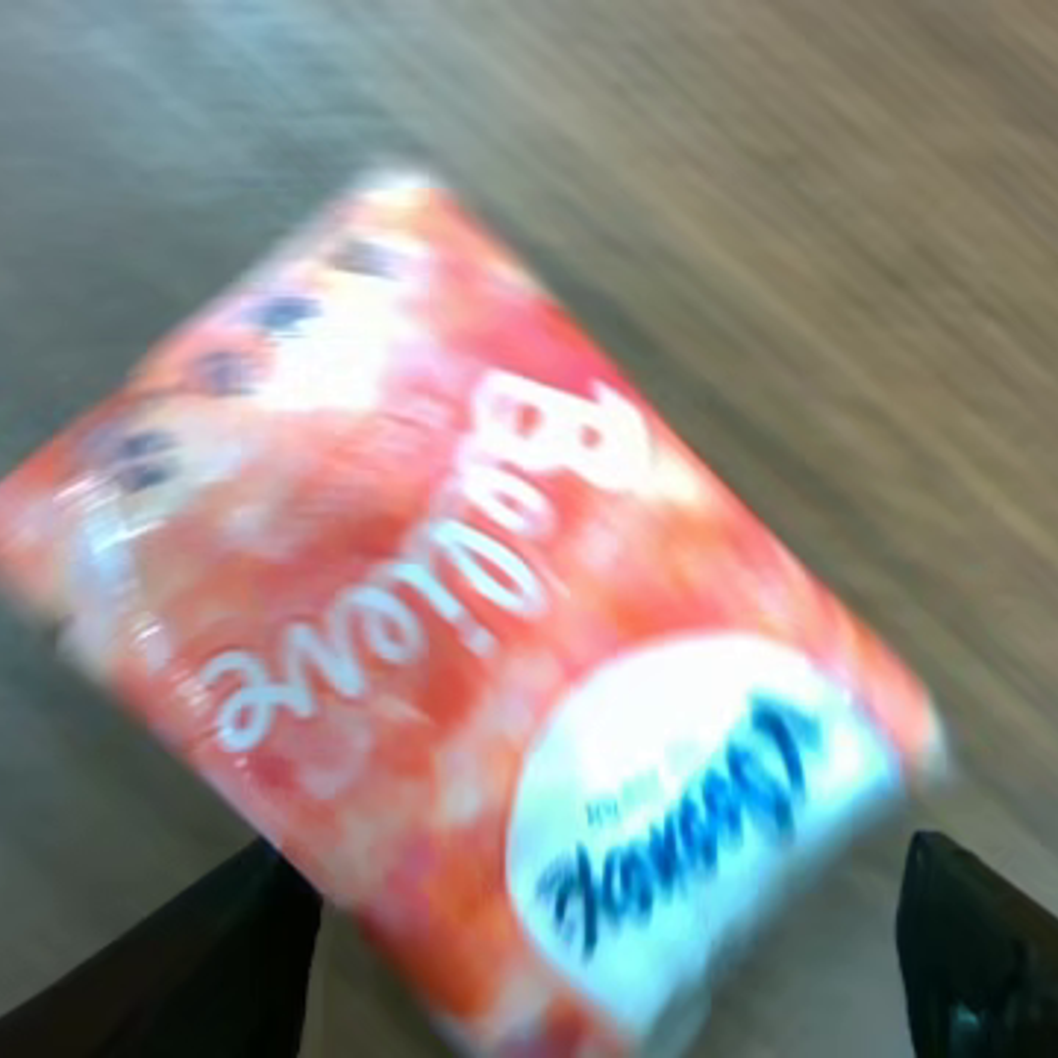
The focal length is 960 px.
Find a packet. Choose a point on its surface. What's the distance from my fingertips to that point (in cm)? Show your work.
Where the fingertips would meet: pixel (606, 876), depth ≈ 9.5 cm
Packet: pixel (392, 559), depth ≈ 7.7 cm
Ahead = object depth - fingertip depth = 7.7 - 9.5 = -1.8 cm
Right of the fingertips ≈ -1.7 cm
Down from the fingertips ≈ -3.2 cm
Total distance = sqrt(ahead^2 + right^2 + down^2) = sqrt((-1.8)^2 + (-1.7)^2 + (-3.2)^2) = 4.0 cm
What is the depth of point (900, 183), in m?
0.118
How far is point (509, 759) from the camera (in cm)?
7.7
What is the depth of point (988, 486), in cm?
11.6
